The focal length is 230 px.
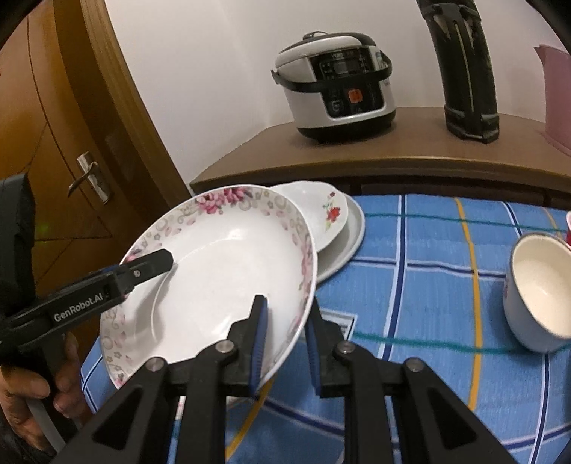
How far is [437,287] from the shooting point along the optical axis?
6.58 inches

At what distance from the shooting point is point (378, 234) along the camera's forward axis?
0.800 feet

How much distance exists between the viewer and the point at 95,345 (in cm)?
23.1

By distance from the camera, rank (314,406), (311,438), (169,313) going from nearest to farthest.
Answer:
(311,438)
(314,406)
(169,313)

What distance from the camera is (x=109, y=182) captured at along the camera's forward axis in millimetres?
488

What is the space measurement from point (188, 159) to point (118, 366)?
0.49 metres

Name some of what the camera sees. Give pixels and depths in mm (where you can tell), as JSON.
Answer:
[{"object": "white-lined bowl", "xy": [544, 292]}, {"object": "plain white plate", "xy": [349, 235], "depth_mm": 255}, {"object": "wooden door", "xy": [64, 138]}, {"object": "red flower", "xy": [334, 214], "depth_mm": 261}]

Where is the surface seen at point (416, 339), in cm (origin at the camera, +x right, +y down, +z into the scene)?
(10.0, 8.1, 14.1)

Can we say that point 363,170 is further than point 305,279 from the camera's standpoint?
Yes

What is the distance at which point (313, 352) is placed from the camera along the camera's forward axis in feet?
0.26

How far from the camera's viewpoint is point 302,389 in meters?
0.14

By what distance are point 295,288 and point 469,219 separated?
0.757 ft

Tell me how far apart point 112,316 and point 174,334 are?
0.06m

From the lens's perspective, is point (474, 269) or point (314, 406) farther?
point (474, 269)

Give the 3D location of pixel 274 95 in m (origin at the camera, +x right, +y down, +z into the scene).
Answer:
(-0.036, -0.454, 0.673)

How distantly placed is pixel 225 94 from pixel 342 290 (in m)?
0.63

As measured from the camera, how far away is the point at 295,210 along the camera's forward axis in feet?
0.47

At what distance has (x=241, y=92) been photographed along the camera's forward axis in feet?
2.06
